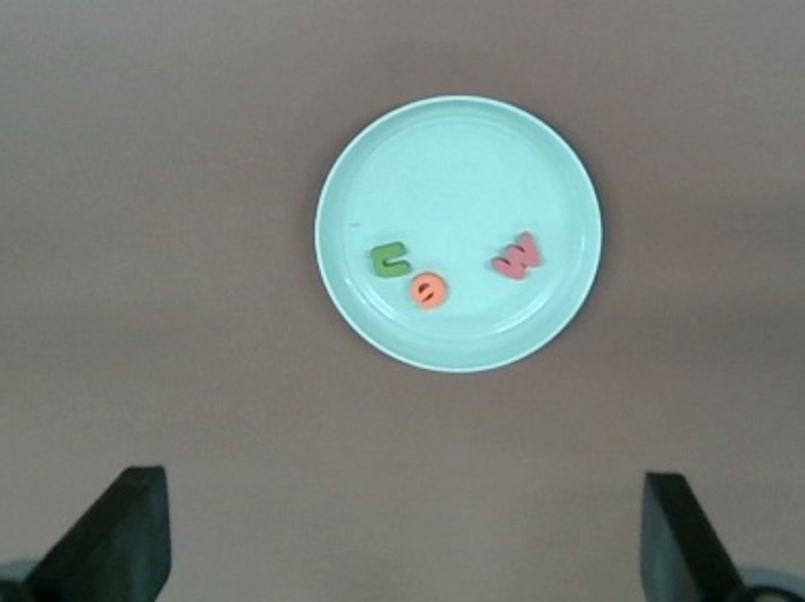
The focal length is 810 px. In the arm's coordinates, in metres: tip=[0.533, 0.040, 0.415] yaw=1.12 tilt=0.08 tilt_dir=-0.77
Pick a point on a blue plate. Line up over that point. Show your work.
Blue plate: pixel (449, 178)
Spot straight below the gripper: (459, 171)
Offset right in the picture ≈ -0.007 m
Offset up in the picture ≈ -0.004 m
Picture right, in the arm's axes = (cos(yaw), sin(yaw)) = (cos(1.12), sin(1.12)) = (0.436, 0.900)
Picture up, in the arm's axes = (-sin(yaw), cos(yaw)) = (-0.900, 0.436)
Move = offset right * picture right + offset up * picture up = -0.007 * (0.436, 0.900) + (-0.004) * (-0.900, 0.436) = (0.001, -0.008) m
Target = tip + move = (0.533, 0.040) + (0.001, -0.008) = (0.534, 0.032) m
Length of the move = sqrt(0.001^2 + (-0.008)^2) = 0.008 m
Lined up before moving (within 0.02 m)? 0.008 < 0.02, so yes
